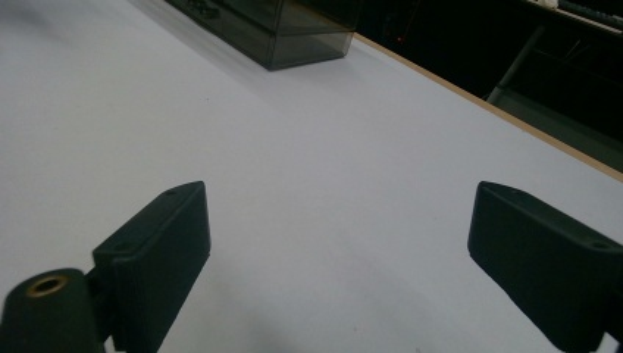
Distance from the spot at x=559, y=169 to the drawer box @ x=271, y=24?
roughly 32.3 centimetres
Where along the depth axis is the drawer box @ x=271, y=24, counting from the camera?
roughly 29.6 centimetres
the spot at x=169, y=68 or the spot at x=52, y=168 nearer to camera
the spot at x=52, y=168
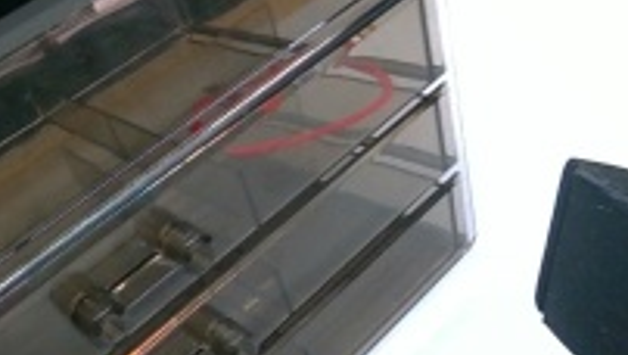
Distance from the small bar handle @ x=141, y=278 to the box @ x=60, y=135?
roughly 12.4 centimetres
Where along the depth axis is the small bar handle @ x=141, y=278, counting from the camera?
roughly 14.6 centimetres
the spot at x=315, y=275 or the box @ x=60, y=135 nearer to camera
the spot at x=315, y=275
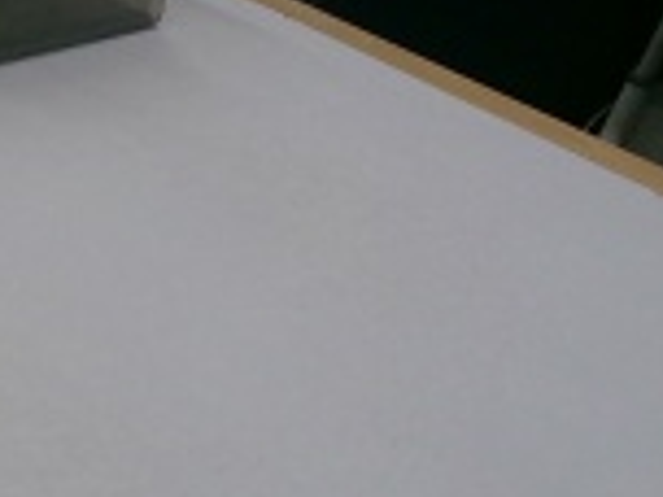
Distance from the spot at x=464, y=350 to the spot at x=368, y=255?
roughly 5.0 centimetres
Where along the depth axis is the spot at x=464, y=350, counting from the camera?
roughly 28.3 centimetres
